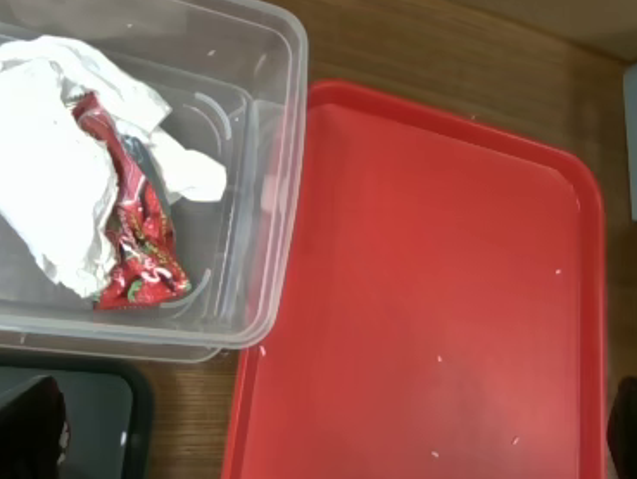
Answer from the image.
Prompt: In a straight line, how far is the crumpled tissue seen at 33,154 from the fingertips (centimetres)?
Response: I estimate 26.7 cm.

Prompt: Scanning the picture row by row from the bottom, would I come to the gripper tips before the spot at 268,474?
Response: Nope.

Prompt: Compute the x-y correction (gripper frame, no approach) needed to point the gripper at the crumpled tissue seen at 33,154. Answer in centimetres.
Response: Shift 16.4 cm left and 3.3 cm down.

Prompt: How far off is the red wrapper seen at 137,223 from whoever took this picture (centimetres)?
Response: Maybe 32.7 cm.

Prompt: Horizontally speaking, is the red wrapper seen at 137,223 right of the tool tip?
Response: nope

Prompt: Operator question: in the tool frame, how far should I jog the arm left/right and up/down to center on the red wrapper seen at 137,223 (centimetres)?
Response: It's 12.0 cm left and 8.0 cm down in the gripper's frame.

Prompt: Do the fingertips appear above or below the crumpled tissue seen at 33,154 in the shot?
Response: The fingertips appear below the crumpled tissue seen at 33,154 in the shot.

